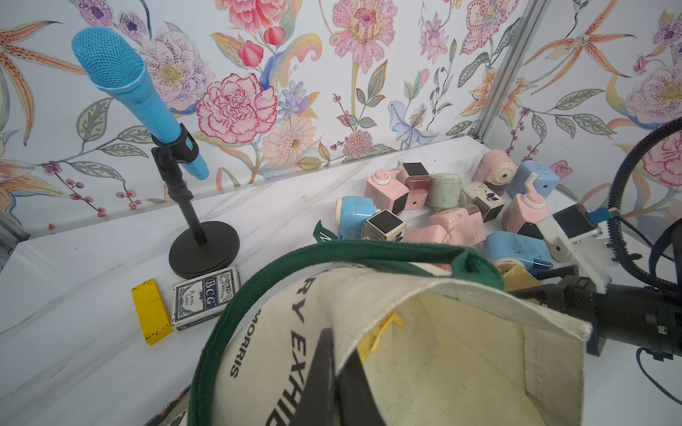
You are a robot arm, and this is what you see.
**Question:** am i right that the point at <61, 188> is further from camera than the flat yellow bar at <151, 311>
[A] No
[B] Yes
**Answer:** [B] Yes

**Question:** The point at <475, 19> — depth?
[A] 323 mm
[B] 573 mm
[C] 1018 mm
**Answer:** [B] 573 mm

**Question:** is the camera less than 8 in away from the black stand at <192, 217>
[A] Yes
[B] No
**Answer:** [B] No

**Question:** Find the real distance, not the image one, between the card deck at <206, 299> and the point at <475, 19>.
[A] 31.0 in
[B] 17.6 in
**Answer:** [A] 31.0 in

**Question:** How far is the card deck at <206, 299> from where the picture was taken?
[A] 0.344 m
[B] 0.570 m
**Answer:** [A] 0.344 m

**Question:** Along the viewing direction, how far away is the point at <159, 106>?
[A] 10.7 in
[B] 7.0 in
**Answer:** [A] 10.7 in

